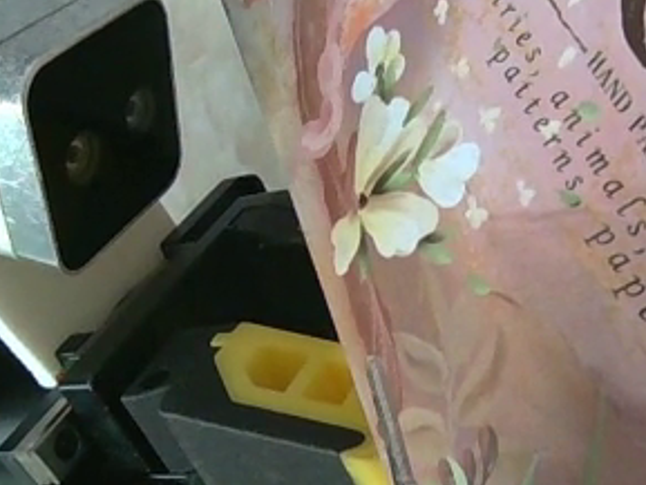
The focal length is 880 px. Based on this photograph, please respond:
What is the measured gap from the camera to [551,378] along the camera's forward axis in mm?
97

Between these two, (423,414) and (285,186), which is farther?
(285,186)

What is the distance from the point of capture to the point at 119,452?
177 millimetres

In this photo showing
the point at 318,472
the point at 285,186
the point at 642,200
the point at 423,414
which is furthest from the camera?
the point at 285,186

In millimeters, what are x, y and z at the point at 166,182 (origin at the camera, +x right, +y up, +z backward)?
(-32, 12, -187)

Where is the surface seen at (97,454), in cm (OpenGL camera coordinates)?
(-4.4, -4.2, -17.9)

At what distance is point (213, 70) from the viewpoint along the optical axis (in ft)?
1.302

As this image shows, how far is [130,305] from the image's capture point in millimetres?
187

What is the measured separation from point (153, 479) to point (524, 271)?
0.105m

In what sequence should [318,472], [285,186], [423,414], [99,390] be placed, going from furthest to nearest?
[285,186], [99,390], [318,472], [423,414]

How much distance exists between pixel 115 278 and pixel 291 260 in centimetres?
3.8

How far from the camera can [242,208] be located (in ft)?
0.707

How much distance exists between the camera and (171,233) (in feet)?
0.693

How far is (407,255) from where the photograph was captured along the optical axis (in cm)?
12.0

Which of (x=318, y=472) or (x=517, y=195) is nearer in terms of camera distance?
(x=517, y=195)

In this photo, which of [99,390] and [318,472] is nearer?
[318,472]

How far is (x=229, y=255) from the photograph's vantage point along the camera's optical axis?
0.204 m

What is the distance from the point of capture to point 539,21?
0.105 metres

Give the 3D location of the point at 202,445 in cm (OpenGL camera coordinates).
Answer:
(-2.1, -3.6, -15.6)

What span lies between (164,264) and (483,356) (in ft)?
0.371

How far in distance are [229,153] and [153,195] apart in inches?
7.62
